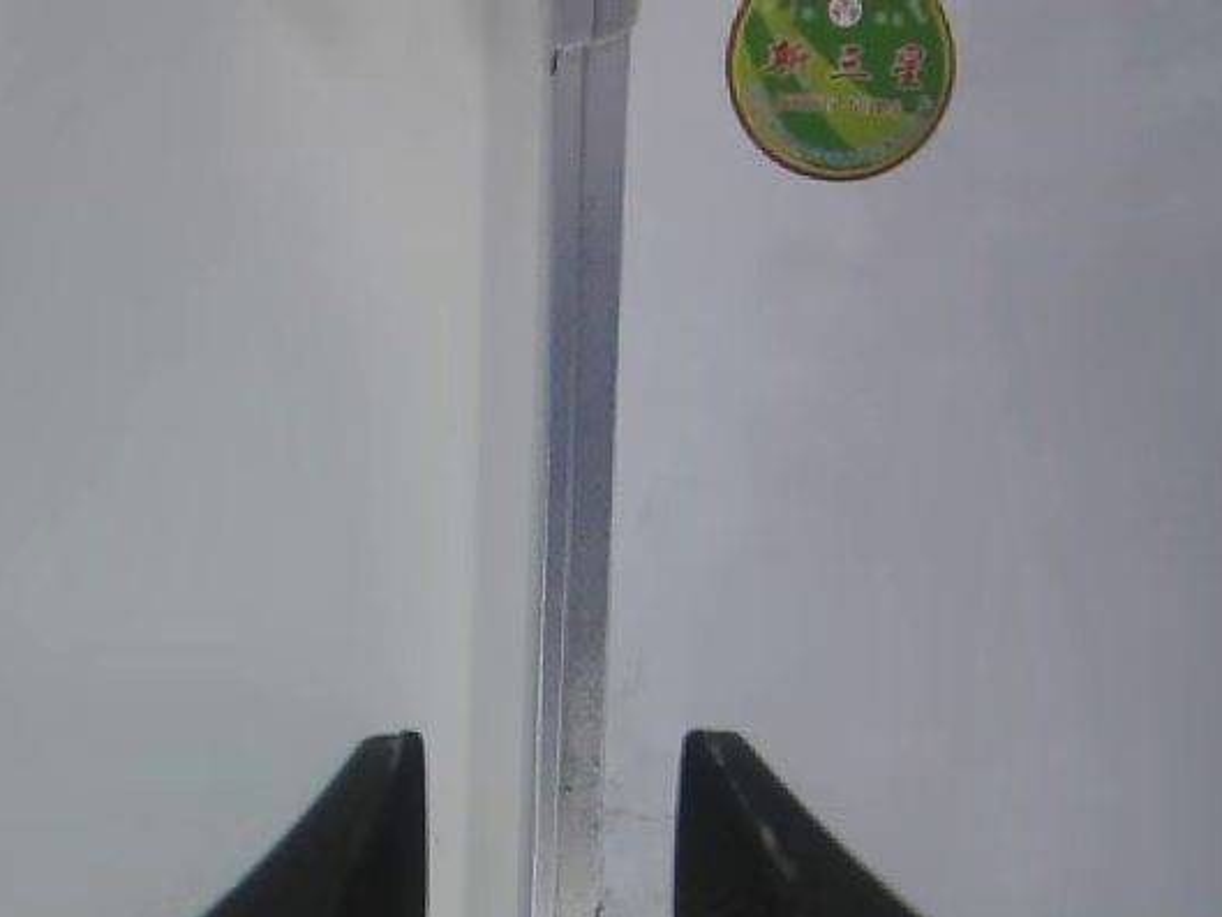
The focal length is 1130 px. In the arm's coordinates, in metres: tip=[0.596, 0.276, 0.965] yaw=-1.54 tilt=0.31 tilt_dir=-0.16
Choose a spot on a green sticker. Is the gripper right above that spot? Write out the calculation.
Green sticker: at (842, 81)
Spot straight below the gripper: (503, 616)
Offset right in the image ≈ 0.079 m
Offset up in the image ≈ 0.132 m
Image right, in the arm's axes = (cos(yaw), sin(yaw)) = (cos(-1.54), sin(-1.54)) = (0.031, -1.000)
Image up, in the arm's axes = (-sin(yaw), cos(yaw)) = (1.000, 0.031)
Move = offset right × image right + offset up × image up = 0.079 × (0.031, -1.000) + 0.132 × (1.000, 0.031) = (0.134, -0.075) m
New position = tip + move = (0.596, 0.276) + (0.134, -0.075) = (0.730, 0.201) m
Length of the move = √(0.134² + (-0.075)²) = 0.154 m
Lined up (within 0.02 m)? 0.154 ≥ 0.02, so no
